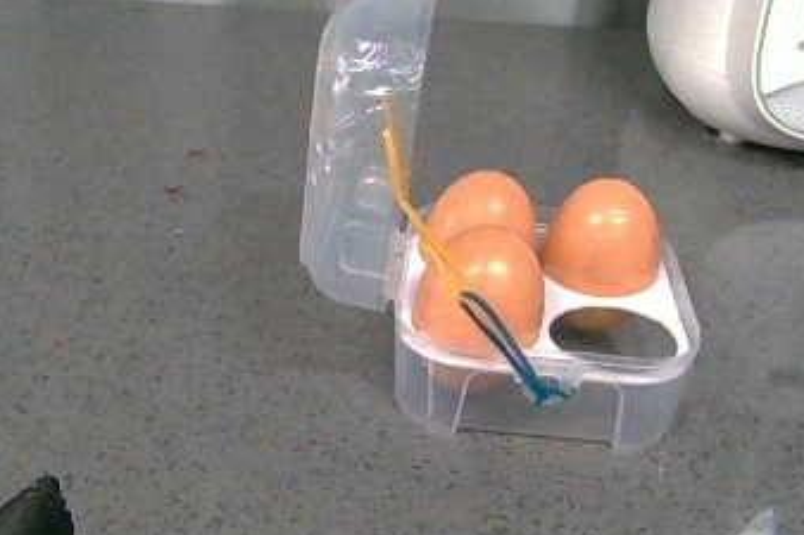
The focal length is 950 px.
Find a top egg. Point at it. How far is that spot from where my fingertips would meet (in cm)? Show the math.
Where the fingertips would meet: pixel (454, 514), depth ≈ 10.2 cm
Top egg: pixel (603, 234), depth ≈ 33.0 cm
Forward = object depth - fingertip depth = 33.0 - 10.2 = 22.8 cm
Right of the fingertips ≈ 7.1 cm
Down from the fingertips ≈ -4.9 cm
Distance = sqrt(forward^2 + right^2 + down^2) = sqrt(22.8^2 + 7.1^2 + (-4.9)^2) = 24.4 cm
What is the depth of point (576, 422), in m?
0.308
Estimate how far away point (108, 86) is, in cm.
58.9
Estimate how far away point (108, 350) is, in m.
0.347
